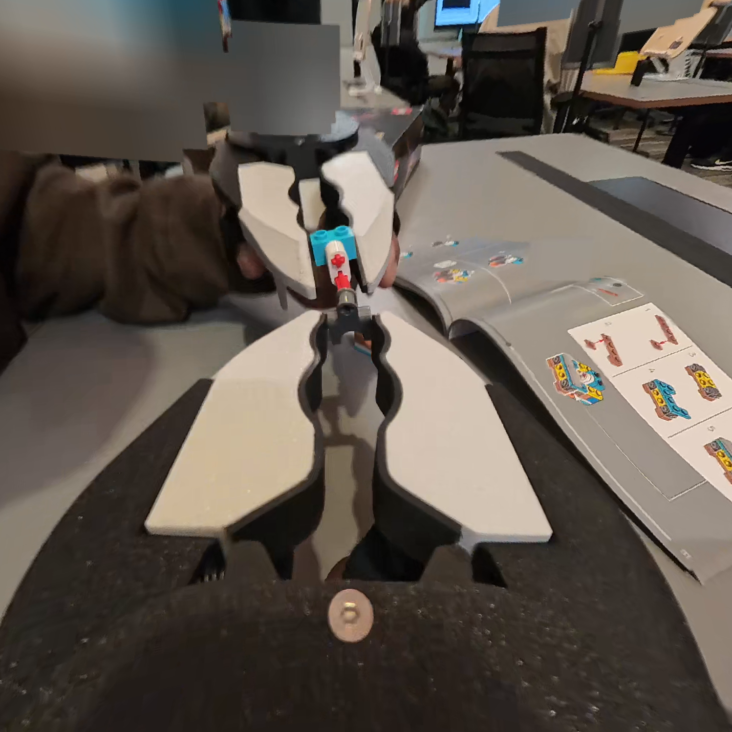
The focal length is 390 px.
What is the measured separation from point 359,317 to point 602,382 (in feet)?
0.548

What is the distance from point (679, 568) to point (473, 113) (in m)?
2.508

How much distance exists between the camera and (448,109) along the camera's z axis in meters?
3.952

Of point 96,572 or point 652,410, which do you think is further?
point 652,410

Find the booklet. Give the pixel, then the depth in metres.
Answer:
(643,379), 0.234 metres

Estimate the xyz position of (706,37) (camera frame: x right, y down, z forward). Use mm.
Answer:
(3113, -3029, 3532)

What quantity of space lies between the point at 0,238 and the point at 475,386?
1.188 ft

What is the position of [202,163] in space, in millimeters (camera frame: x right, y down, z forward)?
(-194, -242, 442)

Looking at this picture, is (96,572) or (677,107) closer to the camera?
(96,572)

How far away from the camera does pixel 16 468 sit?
213mm

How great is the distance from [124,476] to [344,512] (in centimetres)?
13.6

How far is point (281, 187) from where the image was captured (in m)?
0.175

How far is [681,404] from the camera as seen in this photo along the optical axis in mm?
227

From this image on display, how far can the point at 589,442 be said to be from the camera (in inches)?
8.20

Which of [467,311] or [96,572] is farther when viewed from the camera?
[467,311]

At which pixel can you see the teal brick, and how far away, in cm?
[320,251], 14.4 cm

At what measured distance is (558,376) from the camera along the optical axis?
0.229 m

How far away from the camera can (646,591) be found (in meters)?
0.061

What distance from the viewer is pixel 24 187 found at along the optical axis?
0.280 m
